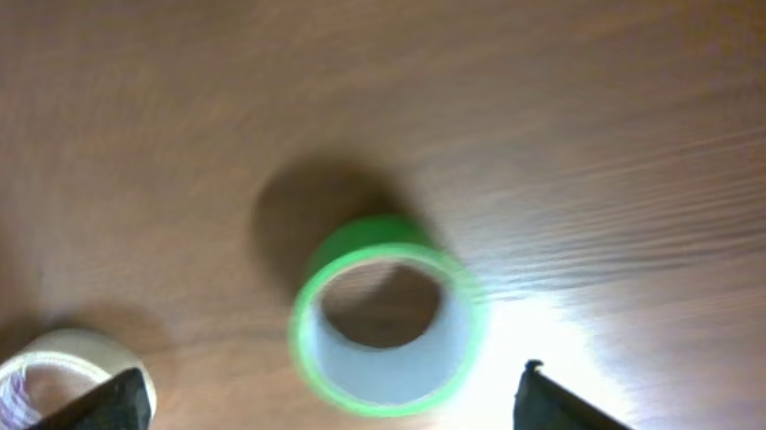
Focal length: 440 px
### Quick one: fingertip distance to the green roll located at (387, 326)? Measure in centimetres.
16.9 cm

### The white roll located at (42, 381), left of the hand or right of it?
Left

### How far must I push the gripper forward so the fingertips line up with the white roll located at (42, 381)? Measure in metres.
0.138 m

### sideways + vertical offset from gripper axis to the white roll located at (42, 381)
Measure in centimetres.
18.6 cm left, 13.0 cm down

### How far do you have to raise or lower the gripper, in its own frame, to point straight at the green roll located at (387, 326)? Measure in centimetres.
8.8 cm down

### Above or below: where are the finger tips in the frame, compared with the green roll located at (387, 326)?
Below

